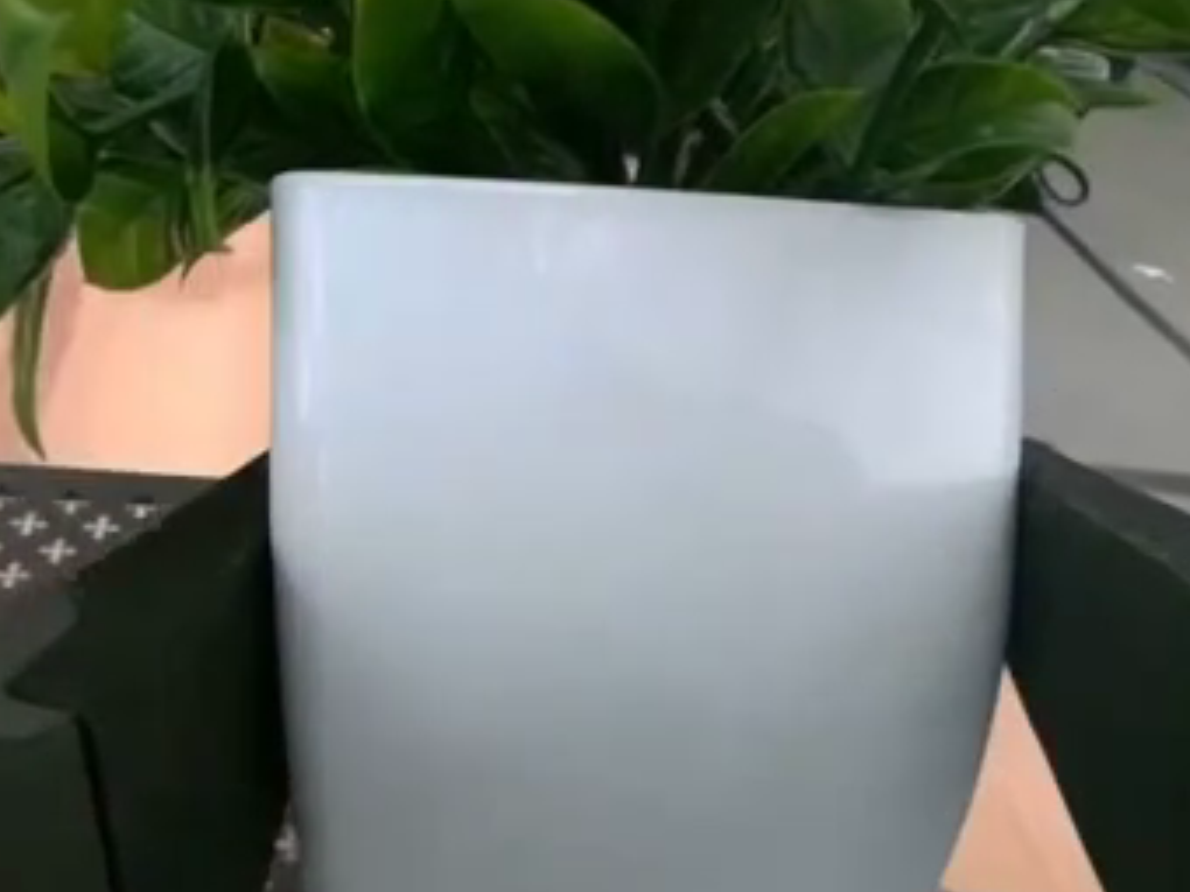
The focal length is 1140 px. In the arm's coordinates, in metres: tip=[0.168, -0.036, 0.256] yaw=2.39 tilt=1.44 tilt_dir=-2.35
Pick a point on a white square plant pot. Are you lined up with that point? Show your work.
White square plant pot: at (649, 522)
Spot straight below the gripper: (666, 503)
Offset right in the picture ~ -0.008 m
Offset up in the picture ~ -0.025 m
Picture right, in the arm's axes = (cos(yaw), sin(yaw)) = (cos(2.39), sin(2.39)) = (-0.731, 0.683)
Picture up, in the arm's axes = (-sin(yaw), cos(yaw)) = (-0.683, -0.731)
Move = offset right * picture right + offset up * picture up = -0.008 * (-0.731, 0.683) + (-0.025) * (-0.683, -0.731) = (0.023, 0.013) m
Target = tip + move = (0.168, -0.036) + (0.023, 0.013) = (0.191, -0.023) m
Distance to move = sqrt(0.023**2 + 0.013**2) = 0.026 m
Lined up (within 0.02 m)? 0.026 >= 0.02, so no
